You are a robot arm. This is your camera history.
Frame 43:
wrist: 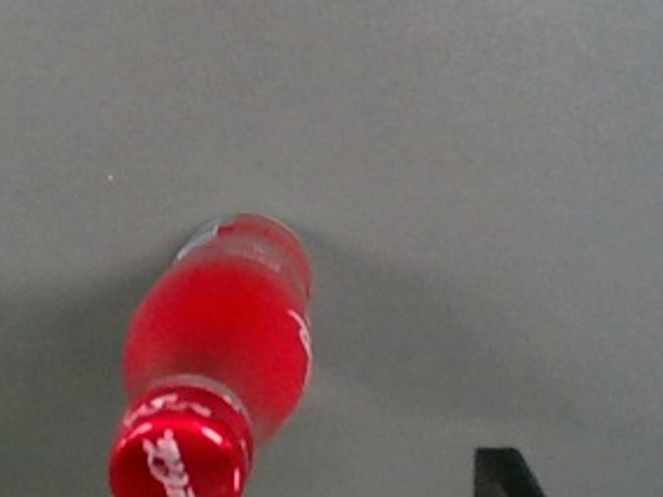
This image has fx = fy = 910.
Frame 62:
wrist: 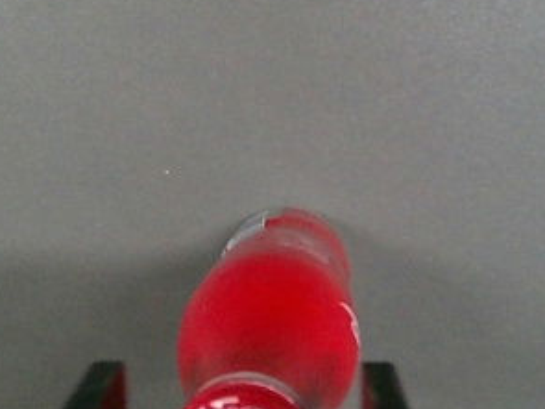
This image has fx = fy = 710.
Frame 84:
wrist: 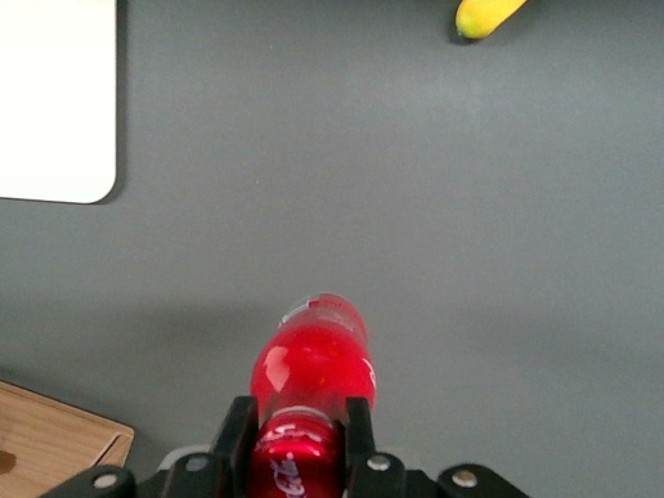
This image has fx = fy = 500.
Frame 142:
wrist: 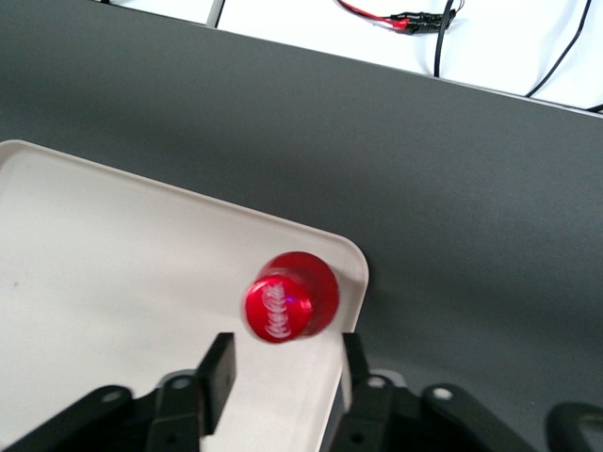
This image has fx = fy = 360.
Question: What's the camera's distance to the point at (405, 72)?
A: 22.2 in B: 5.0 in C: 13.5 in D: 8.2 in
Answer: C

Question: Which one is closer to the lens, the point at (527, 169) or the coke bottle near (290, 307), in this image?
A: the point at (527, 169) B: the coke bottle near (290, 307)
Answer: B

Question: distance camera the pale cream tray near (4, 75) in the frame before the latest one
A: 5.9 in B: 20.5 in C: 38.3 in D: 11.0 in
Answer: B

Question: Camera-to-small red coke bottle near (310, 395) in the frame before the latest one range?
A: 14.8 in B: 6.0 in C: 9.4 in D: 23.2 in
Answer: B

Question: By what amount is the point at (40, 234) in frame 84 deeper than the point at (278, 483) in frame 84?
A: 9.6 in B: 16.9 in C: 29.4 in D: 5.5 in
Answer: B

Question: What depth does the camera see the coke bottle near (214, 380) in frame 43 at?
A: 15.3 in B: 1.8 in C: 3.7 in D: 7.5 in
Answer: D

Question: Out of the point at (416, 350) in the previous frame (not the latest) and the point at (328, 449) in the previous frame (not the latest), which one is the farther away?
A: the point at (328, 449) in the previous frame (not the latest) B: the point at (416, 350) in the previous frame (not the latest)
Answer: B

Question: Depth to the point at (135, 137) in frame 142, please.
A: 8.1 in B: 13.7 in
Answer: B

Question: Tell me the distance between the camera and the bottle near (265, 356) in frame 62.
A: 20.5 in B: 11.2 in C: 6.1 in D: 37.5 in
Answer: C

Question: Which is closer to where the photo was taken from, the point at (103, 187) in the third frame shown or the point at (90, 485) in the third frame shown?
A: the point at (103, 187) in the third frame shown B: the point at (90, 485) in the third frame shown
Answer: B

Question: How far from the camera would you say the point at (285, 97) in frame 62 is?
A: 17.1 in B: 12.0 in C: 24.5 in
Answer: B

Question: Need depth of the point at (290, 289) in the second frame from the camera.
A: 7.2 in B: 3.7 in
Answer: A

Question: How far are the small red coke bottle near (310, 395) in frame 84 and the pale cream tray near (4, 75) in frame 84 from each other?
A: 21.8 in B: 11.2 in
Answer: A

